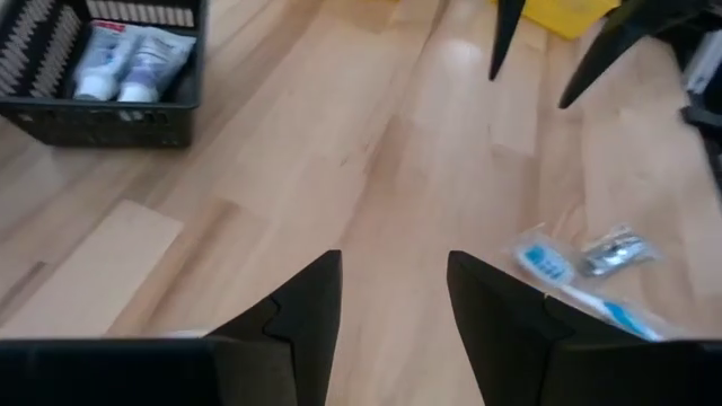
**Is the white toothpaste tube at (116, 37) placed to the left of the hand?**
yes

**Is the claw hovering to the left of the black basket at (43, 24)?**
no

**Moving 400 mm along the pointing direction, do the gripper's fingertips overshoot the black basket at (43, 24)?**
yes

